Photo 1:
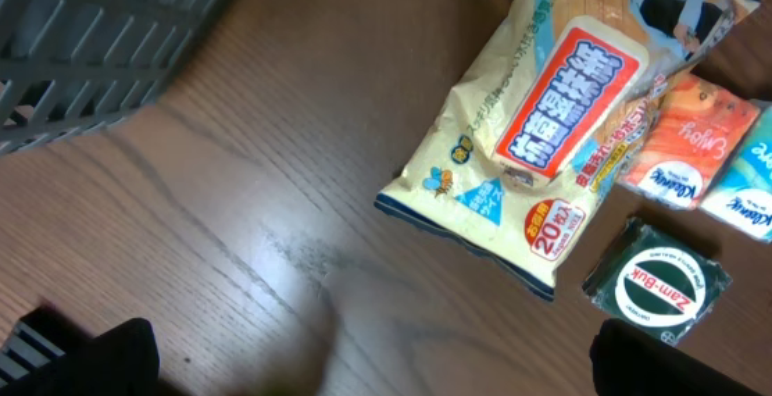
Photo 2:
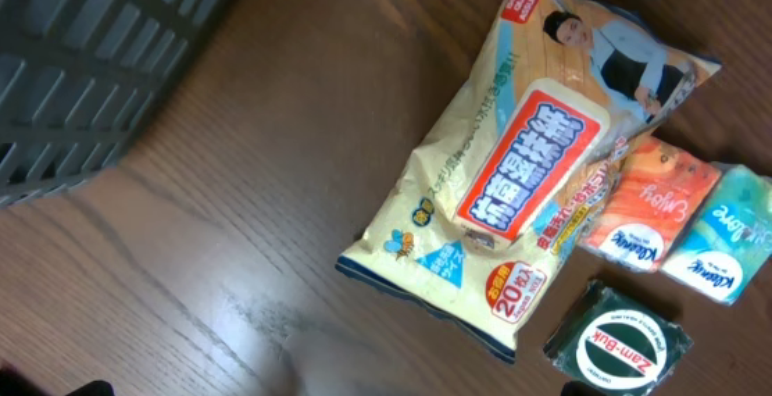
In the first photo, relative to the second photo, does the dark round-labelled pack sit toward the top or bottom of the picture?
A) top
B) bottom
A
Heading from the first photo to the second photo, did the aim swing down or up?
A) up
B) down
A
